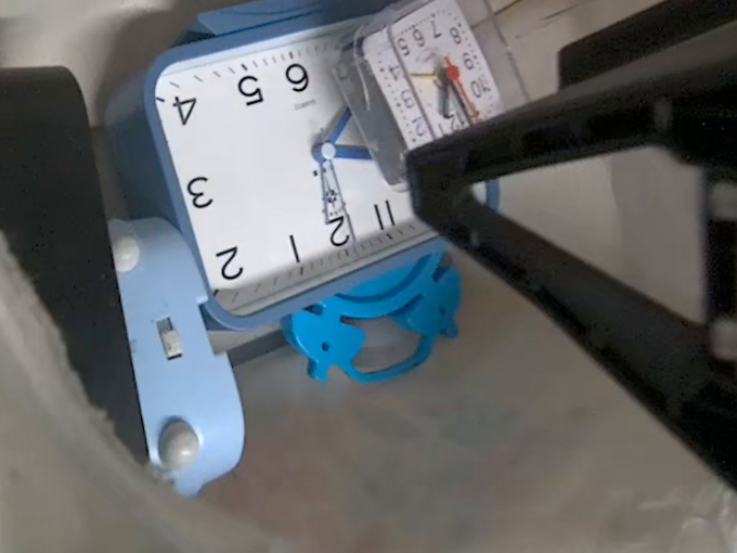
Along the viewing direction, how far away is the point at (220, 451) in m?
0.225 m

Which of the point at (709, 320) or the point at (335, 185) is the shorter distance from the camera?
the point at (709, 320)

dist the point at (335, 360) to the point at (335, 185) in m?
0.075 m

Need to know how much deeper the point at (335, 360) is than the point at (224, 139). Give it in m.
0.066 m

How much deeper does the point at (311, 63) sit in the image than the point at (7, 85) in m?
0.110 m

Next, the distance between the point at (224, 139) and the point at (7, 85). Give it in m.
0.096 m

In the actual world, the point at (709, 320) is how far from the point at (311, 63) in m?
0.184 m

